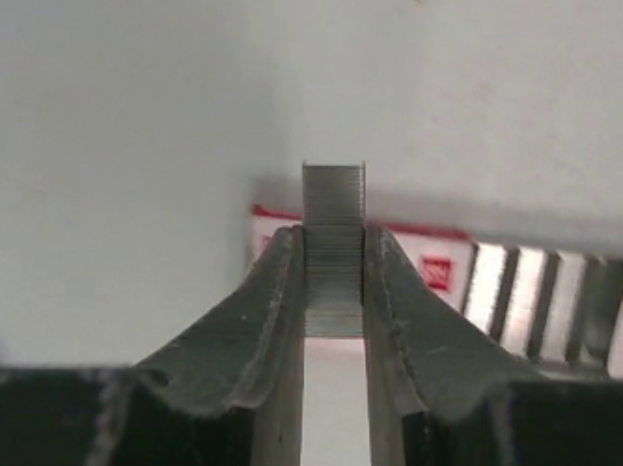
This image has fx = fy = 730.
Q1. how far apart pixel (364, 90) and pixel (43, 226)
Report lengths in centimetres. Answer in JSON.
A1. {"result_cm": 10.7}

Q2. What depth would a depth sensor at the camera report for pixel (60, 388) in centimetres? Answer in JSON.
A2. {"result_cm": 3.6}

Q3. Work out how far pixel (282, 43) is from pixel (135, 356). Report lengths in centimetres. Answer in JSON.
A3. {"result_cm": 10.8}

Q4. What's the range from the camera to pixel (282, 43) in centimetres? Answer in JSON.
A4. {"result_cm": 21.4}

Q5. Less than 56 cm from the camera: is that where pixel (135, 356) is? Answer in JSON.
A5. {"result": true}

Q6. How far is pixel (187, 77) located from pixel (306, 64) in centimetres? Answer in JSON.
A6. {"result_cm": 3.6}

